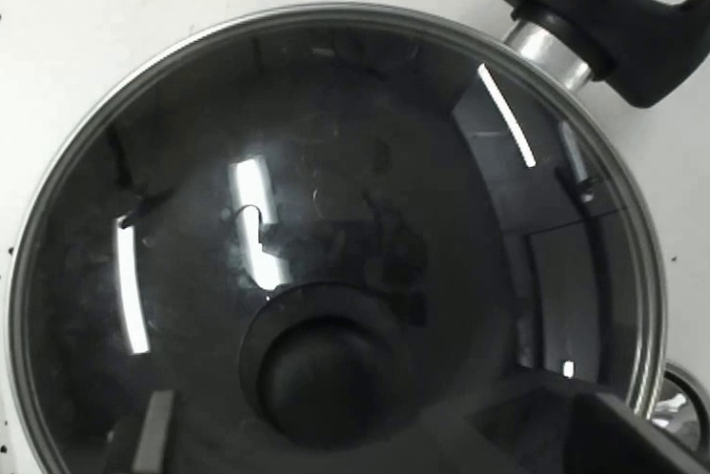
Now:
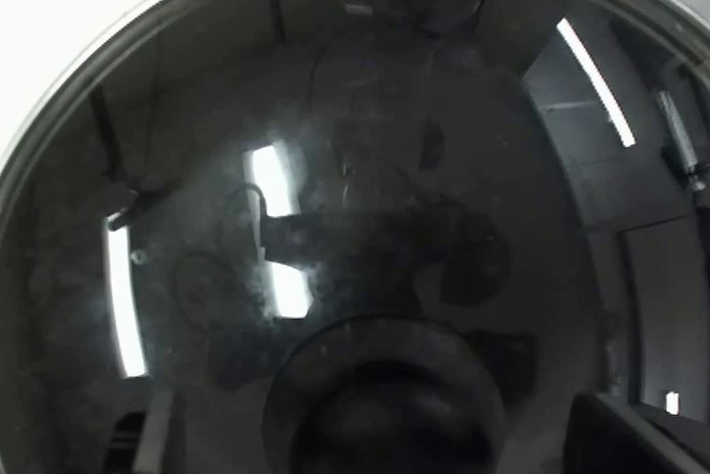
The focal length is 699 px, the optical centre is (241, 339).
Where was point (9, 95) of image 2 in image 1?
[38, 117]
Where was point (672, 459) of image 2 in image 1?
on the gripper
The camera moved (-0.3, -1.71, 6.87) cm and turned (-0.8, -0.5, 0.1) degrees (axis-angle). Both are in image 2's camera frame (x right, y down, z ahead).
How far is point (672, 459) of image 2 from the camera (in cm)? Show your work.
In image 1: it moves with the camera, so can't triangulate
Depth by eye ≈ 12.9 cm
